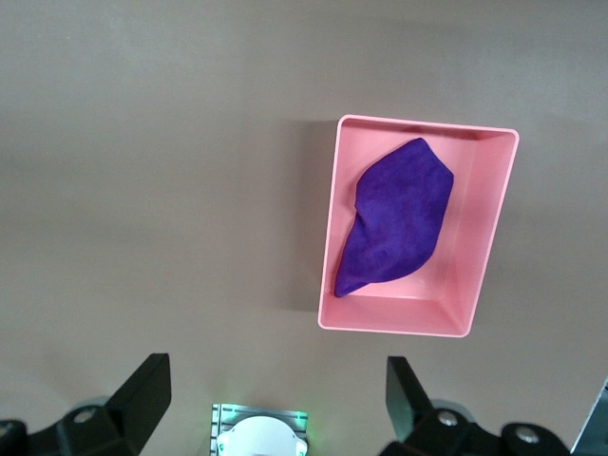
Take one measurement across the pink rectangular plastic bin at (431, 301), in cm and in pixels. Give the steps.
Actual span ~ 25.0 cm
Opposite edges: (329, 220), (492, 236)
Apparent span = sqrt((492 - 329)**2 + (236 - 220)**2) = 164 px
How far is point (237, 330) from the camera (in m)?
0.688
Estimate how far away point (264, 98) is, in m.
0.558
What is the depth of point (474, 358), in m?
0.706
